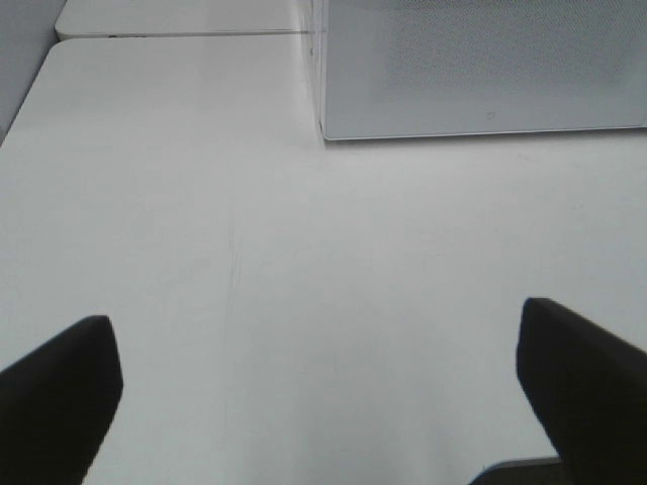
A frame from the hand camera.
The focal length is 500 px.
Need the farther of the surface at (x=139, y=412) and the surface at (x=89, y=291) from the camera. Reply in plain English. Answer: Comparing how far the surface at (x=139, y=412) and the surface at (x=89, y=291) are from the camera, the farther is the surface at (x=89, y=291).
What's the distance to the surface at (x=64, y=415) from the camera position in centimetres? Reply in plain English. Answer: The z-distance from the camera to the surface at (x=64, y=415) is 9.7 centimeters.
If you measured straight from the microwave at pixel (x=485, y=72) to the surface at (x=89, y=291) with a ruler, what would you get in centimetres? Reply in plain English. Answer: The microwave at pixel (x=485, y=72) and the surface at (x=89, y=291) are 42.9 centimeters apart.
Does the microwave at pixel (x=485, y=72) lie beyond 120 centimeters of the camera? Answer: Nope.
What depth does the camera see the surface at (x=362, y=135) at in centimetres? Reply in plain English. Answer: Measured from the camera, the surface at (x=362, y=135) is 55.3 centimeters away.
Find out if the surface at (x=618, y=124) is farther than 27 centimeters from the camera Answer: Yep.
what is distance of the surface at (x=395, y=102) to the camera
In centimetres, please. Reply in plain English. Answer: From where the picture was taken, the surface at (x=395, y=102) is about 52.2 centimeters away.
